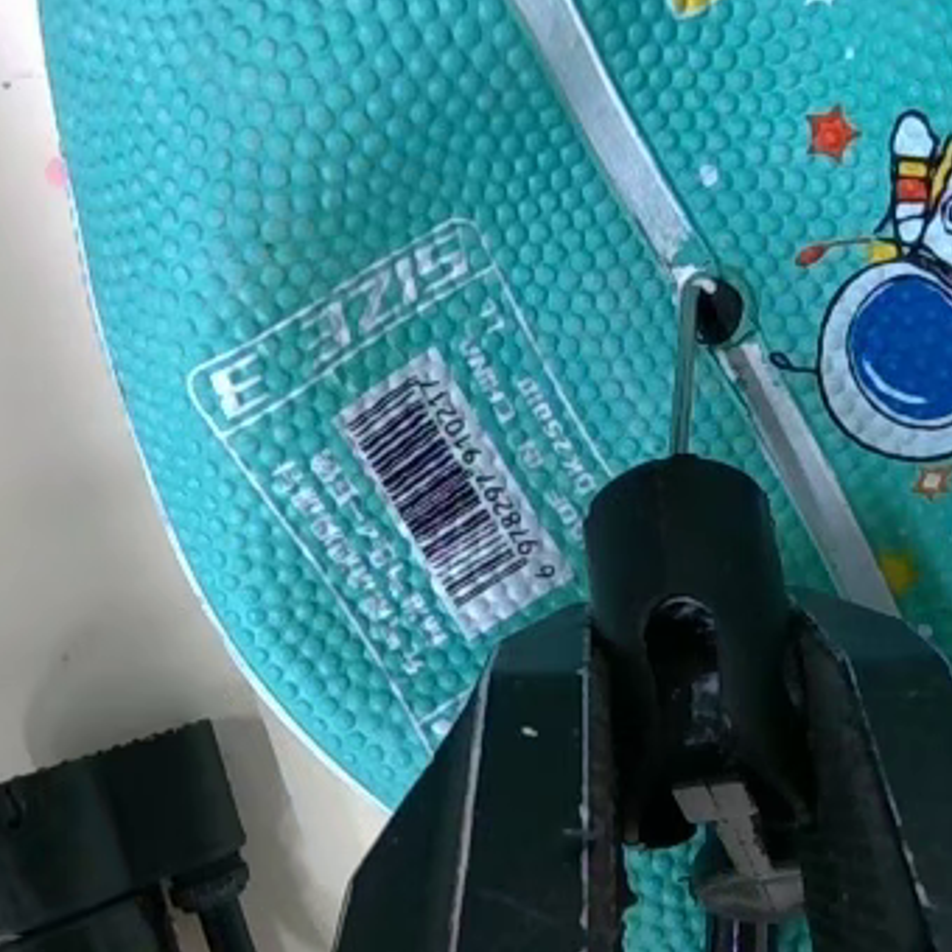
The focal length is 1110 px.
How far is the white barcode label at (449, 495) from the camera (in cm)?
12.0
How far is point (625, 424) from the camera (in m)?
0.12
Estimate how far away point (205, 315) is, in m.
0.11
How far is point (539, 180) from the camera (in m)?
0.12
